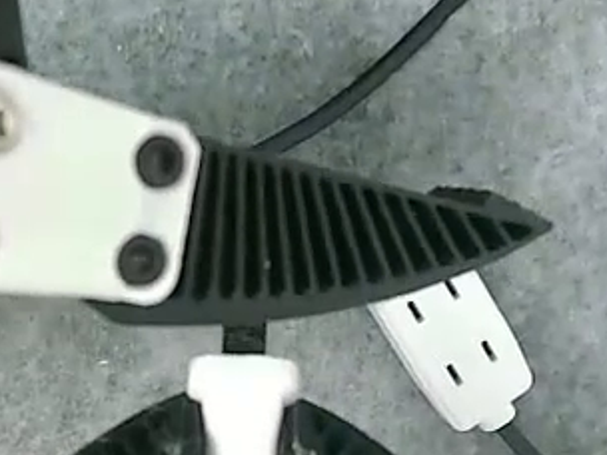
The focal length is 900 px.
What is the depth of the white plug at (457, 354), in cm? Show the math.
Real size ≈ 3.0 cm
Opposite edges: (415, 379), (506, 325)
Size in the image = √((506 − 415)² + (379 − 325)²) = 106 px
Distance = focal length × real size ÷ size in the image = 900 × 3.0 ÷ 106 = 25.5 cm
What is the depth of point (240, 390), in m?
0.121
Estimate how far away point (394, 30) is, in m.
0.251
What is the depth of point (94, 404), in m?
0.255
